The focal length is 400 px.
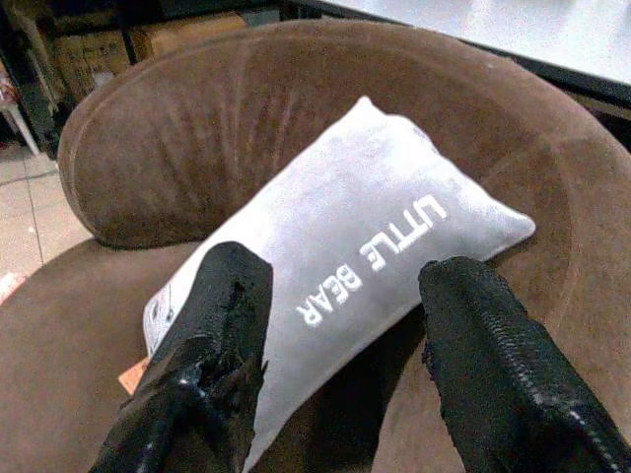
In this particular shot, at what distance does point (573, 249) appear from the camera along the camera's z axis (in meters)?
0.31

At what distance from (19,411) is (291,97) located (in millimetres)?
539

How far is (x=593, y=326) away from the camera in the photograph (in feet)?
0.90

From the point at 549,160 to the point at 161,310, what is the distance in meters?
0.43

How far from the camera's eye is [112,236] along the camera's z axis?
711 mm

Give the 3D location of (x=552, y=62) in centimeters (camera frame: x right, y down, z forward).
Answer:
(27.7, -20.3, 47.0)

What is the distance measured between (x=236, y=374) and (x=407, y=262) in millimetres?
290

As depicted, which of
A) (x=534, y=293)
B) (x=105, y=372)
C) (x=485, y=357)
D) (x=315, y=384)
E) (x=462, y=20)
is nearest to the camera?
(x=485, y=357)

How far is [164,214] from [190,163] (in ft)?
0.36

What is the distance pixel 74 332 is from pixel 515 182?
1.939 ft

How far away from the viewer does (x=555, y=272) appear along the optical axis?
0.30 metres

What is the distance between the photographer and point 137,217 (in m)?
0.70

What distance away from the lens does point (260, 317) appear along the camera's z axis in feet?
0.27

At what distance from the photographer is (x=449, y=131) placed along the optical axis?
1.464 feet

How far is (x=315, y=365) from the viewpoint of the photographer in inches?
14.34

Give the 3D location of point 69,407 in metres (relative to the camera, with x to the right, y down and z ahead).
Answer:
(-0.299, 0.209, 0.480)

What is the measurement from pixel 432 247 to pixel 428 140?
125 mm

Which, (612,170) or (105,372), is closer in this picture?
(612,170)

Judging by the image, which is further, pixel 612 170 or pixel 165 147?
pixel 165 147

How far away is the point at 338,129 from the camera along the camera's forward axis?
0.45 m

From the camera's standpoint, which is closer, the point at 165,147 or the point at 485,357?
the point at 485,357

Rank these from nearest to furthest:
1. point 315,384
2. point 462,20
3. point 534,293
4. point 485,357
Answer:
1. point 485,357
2. point 534,293
3. point 315,384
4. point 462,20

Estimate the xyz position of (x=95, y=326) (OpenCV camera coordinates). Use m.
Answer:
(-0.317, 0.132, 0.568)
